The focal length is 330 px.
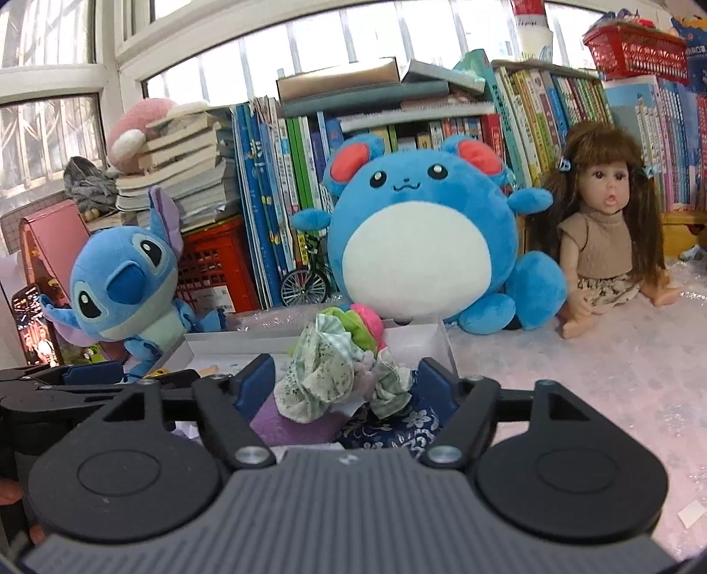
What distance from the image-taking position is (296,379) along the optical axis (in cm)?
20.6

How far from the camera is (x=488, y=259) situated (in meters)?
0.280

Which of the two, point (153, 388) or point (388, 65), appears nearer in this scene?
point (153, 388)

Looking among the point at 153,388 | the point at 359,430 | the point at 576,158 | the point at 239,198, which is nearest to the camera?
the point at 153,388

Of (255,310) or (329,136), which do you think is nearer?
(329,136)

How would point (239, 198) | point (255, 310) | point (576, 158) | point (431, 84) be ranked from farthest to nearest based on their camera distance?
point (255, 310) > point (239, 198) > point (431, 84) > point (576, 158)

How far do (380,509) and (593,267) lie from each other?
0.389 metres

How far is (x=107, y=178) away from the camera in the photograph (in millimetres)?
485

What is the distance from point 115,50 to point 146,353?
0.738 meters

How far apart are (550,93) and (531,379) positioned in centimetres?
40.0

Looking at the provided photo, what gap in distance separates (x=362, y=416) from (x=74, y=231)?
46.5cm

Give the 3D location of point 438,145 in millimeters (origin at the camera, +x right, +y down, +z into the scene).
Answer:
(115, -179, 394)

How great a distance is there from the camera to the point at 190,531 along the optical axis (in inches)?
1.33

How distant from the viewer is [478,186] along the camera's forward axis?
11.02 inches

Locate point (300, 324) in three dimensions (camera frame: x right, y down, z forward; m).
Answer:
(-0.062, 0.053, 0.406)

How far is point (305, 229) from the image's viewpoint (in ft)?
1.176

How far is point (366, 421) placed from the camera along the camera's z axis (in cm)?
20.6

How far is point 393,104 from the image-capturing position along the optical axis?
377 millimetres

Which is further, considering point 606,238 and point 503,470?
point 606,238

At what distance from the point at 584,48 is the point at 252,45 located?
72.4 centimetres

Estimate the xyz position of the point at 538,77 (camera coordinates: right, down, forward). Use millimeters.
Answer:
(274, -297, 350)

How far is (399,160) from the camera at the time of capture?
1.008 feet
